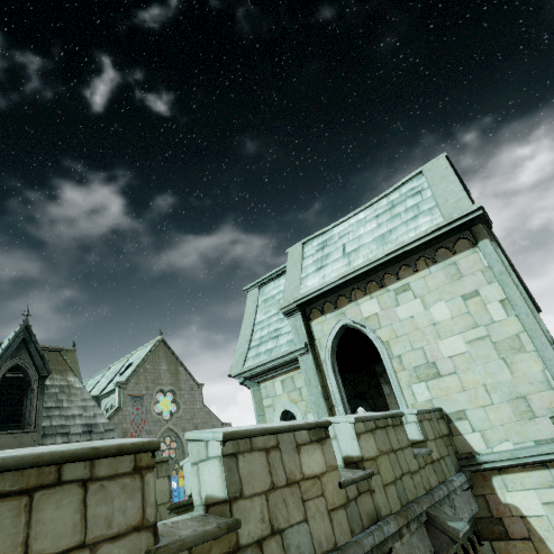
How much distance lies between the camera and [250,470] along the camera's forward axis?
13.0 feet

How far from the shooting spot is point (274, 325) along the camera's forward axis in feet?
48.0

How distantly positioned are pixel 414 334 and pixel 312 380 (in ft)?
11.5

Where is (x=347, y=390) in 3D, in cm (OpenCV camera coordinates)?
(328, 540, 1729)

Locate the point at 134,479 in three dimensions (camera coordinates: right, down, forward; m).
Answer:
(-1.20, 1.70, 2.95)

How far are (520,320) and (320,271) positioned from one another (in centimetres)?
584

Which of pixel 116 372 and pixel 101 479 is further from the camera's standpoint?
pixel 116 372

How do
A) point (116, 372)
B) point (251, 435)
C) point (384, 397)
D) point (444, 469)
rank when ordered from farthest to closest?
point (116, 372) → point (384, 397) → point (444, 469) → point (251, 435)

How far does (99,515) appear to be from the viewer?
264cm

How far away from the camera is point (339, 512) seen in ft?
15.7

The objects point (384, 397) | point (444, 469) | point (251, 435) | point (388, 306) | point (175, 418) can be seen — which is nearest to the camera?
point (251, 435)

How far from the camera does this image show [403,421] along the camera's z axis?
27.7 feet

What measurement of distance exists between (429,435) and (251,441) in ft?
19.4

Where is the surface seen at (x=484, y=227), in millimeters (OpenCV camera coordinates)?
(5647, -1329, 10258)

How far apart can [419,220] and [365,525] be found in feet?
27.3

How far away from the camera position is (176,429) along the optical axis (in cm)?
4091

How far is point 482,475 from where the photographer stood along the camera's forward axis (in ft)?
29.4

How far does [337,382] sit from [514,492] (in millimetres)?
4969

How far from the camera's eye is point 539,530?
8.17m

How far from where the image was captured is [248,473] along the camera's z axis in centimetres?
392

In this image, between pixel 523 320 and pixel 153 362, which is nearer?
pixel 523 320

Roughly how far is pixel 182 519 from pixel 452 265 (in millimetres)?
9455

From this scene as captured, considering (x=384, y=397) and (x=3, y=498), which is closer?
(x=3, y=498)
